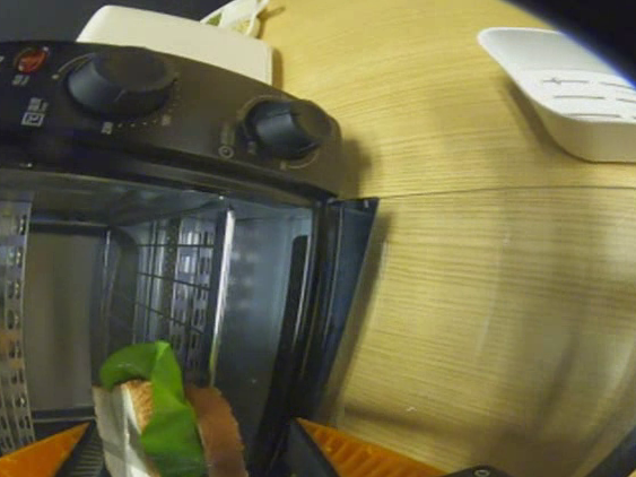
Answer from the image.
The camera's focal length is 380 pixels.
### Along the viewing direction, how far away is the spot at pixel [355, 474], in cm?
around 10.3 cm

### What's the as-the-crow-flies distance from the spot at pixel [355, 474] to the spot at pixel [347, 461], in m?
around 0.009 m

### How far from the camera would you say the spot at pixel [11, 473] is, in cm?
around 6.5 cm

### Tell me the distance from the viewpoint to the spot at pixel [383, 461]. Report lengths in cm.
around 11.1 cm

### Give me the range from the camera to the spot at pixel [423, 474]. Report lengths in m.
around 0.103 m

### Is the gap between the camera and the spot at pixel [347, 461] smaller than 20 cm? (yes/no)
yes

